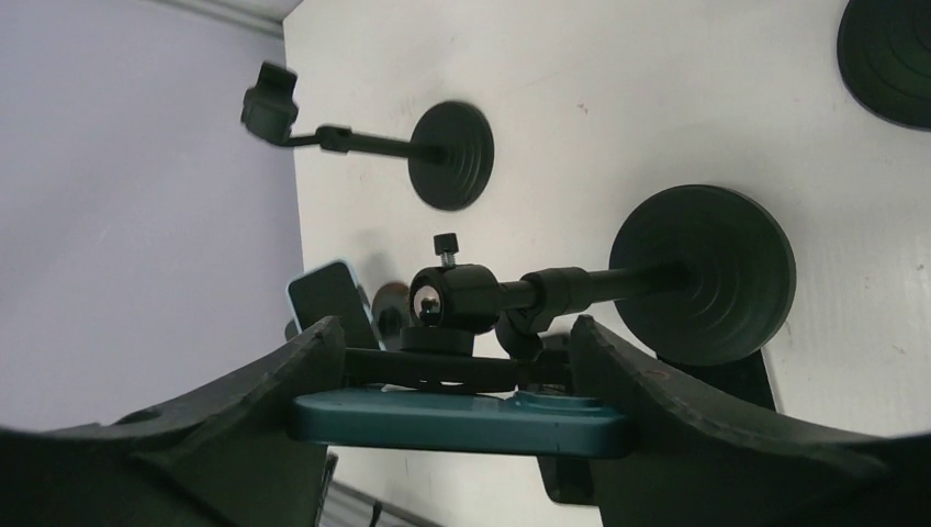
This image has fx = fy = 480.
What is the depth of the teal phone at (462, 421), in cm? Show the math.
True size ≈ 6.7 cm
Endpoints: (292, 415), (631, 427)
Size in the image = √((631 - 292)² + (427 - 415)²) = 339 px
Distance = focal length × true size / size in the image = 480 × 6.7 / 339 = 9.5 cm
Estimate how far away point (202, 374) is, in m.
0.68
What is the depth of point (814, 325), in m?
0.29
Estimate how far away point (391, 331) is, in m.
0.56
